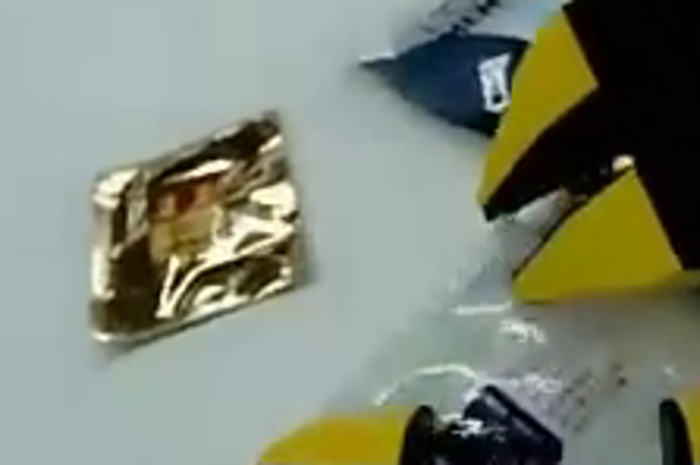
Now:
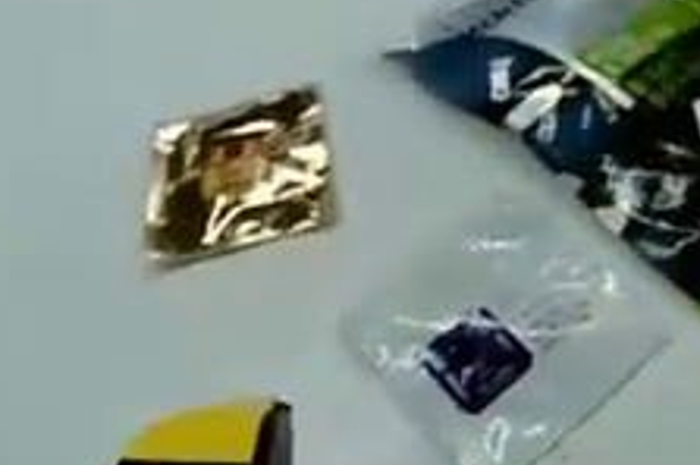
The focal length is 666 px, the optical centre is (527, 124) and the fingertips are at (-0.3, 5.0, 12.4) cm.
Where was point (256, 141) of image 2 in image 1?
[211, 185]
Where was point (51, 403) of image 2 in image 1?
out of view
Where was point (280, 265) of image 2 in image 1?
[249, 338]
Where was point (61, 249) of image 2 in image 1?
[5, 332]
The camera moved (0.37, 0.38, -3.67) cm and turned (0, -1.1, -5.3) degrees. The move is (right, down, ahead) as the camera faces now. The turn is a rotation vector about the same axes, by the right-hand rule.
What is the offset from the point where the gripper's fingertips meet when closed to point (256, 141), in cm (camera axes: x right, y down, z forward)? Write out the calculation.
Same point in image 1: (211, 185)
Lens distortion: too large to triangulate
Estimated depth ≈ 21.2 cm
Right of the camera ≈ -9.1 cm
Down from the camera ≈ 0.6 cm
From the fingertips = (right, down, depth) − fingertips = (-9.1, 0.6, 21.2) − (-0.3, 5.0, 12.4) = (-8.8, -4.4, 8.8) cm
Is that point where the fingertips would close? no
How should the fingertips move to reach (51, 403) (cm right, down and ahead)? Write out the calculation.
Same point in image 1: out of view, so can't triangulate
Estimated depth ≈ 14.3 cm
Right of the camera ≈ -13.7 cm
Down from the camera ≈ 8.1 cm
From the fingertips = (right, down, depth) − fingertips = (-13.7, 8.1, 14.3) − (-0.3, 5.0, 12.4) = (-13.4, 3.1, 1.9) cm
Is that point where the fingertips would close? no
